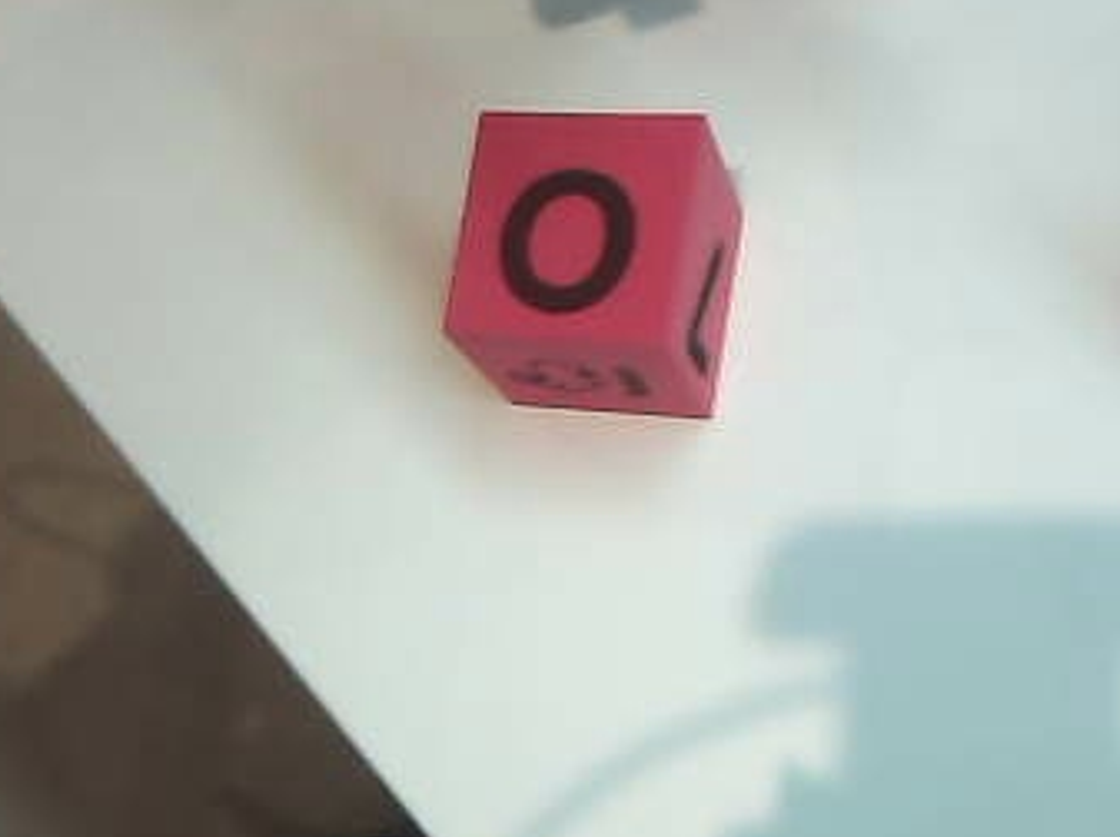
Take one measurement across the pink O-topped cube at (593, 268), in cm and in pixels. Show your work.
Physical span ≈ 6.4 cm
Edge pixels: (583, 405), (605, 114)
Span in pixels = sqrt((605 - 583)^2 + (405 - 114)^2) = 292 px
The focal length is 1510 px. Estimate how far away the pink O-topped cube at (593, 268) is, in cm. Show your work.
Depth = focal length * physical span / span in pixels = 1510 * 6.4 / 292 = 33.1 cm
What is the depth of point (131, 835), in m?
1.196
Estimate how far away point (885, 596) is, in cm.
33.6
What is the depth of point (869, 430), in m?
0.343
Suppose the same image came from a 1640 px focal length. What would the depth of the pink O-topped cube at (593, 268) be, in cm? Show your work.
Depth = focal length * physical span / span in pixels = 1640 * 6.4 / 292 = 35.9 cm
